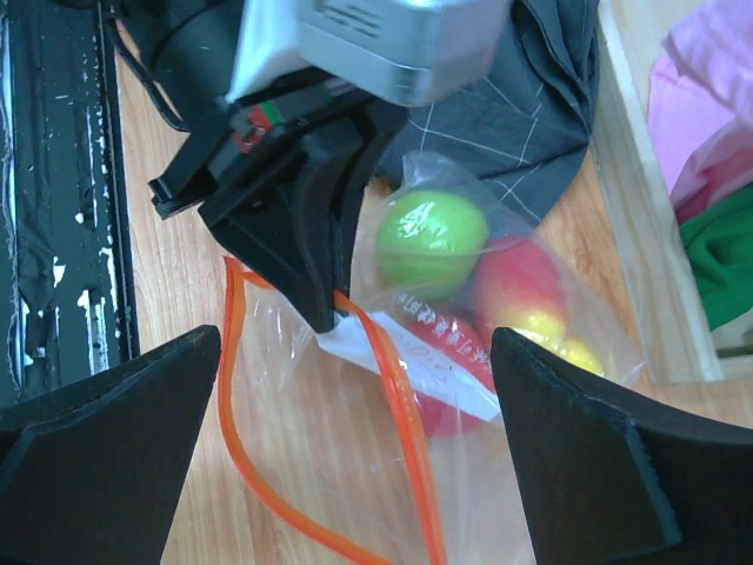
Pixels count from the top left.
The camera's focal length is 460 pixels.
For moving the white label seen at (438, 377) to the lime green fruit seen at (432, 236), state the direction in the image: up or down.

up

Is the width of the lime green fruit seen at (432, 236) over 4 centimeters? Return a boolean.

true

